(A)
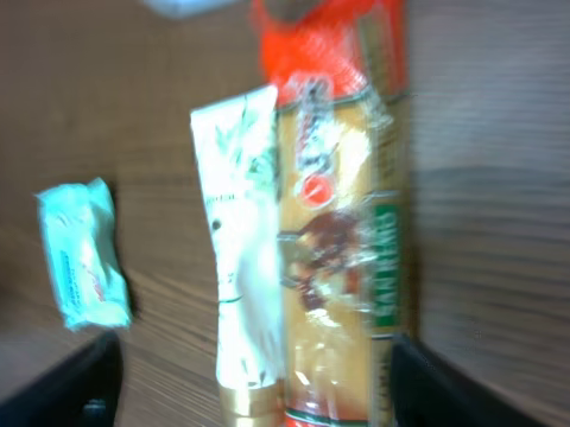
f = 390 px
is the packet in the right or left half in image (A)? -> Left.
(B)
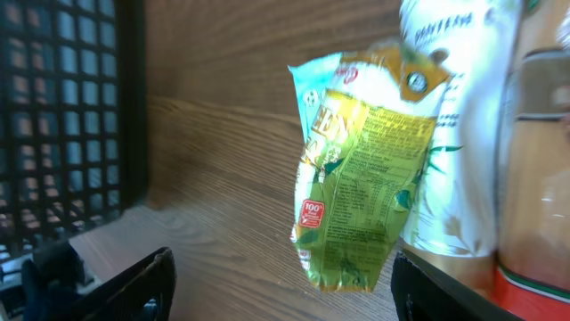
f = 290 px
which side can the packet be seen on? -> Right.
